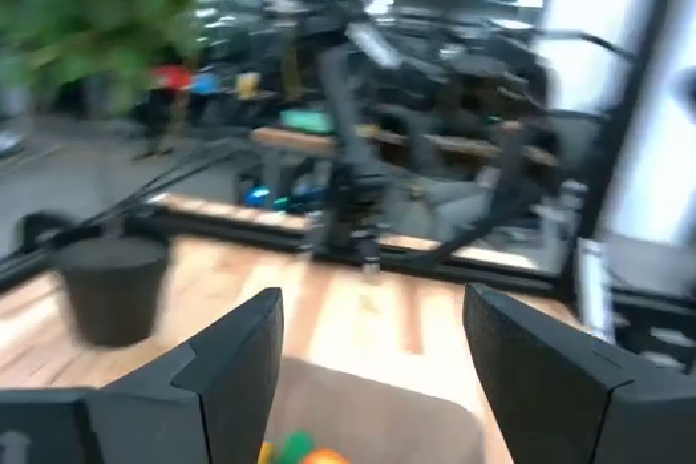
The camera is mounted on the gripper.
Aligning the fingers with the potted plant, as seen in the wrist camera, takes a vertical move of 0.083 meters up.
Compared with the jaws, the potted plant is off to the left.
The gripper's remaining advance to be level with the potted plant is 0.234 meters.
